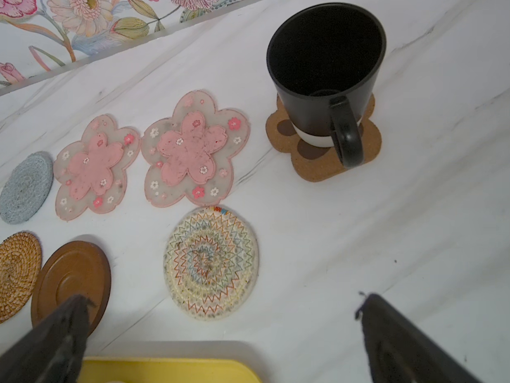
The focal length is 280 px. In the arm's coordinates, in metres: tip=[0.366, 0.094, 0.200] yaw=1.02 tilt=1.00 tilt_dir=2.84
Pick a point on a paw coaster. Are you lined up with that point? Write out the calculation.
Paw coaster: at (319, 171)
Going straight down, the gripper lands at: (291, 308)
Error right in the picture: about 0.045 m
Error up in the picture: about 0.117 m
Picture right, in the arm's axes = (cos(yaw), sin(yaw)) = (cos(1.02), sin(1.02)) = (0.523, 0.852)
Picture up, in the arm's axes = (-sin(yaw), cos(yaw)) = (-0.852, 0.523)
Move = error right * picture right + error up * picture up = 0.045 * (0.523, 0.852) + 0.117 * (-0.852, 0.523) = (-0.076, 0.100) m
Goal = tip + move = (0.366, 0.094) + (-0.076, 0.100) = (0.290, 0.194) m
Length of the move = sqrt((-0.076)^2 + 0.100^2) = 0.126 m
Lined up (within 0.02 m)? 0.126 >= 0.02, so no
